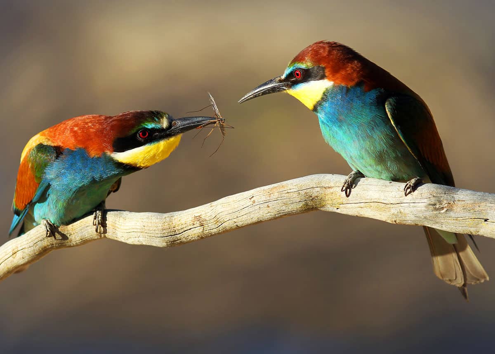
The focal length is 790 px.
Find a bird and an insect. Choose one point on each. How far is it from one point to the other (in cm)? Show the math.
Bird: pixel (377, 136), depth: about 46.8 cm
Insect: pixel (216, 123), depth: about 49.8 cm
Offset across the image: about 9.7 cm
Depth offset = 49.8 - 46.8 = 3.0 cm
Total distance = sqrt(offset across the image^2 + depth offset^2) = sqrt(9.7^2 + 3.0^2) = 10.2 cm
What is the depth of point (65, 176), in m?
0.51
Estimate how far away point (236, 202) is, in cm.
45.0
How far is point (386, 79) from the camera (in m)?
0.48
